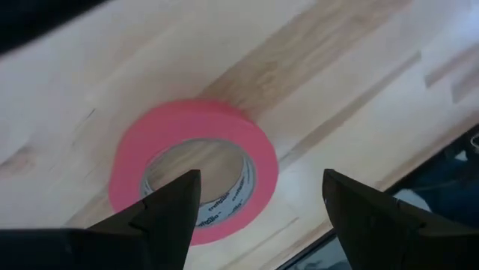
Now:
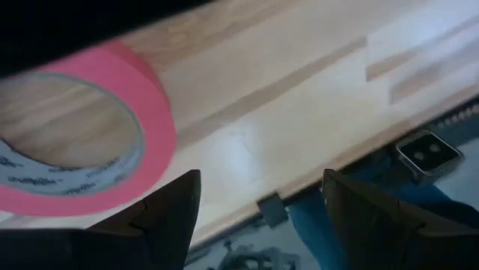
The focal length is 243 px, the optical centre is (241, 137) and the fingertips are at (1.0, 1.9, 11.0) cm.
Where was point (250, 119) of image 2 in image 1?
[317, 150]
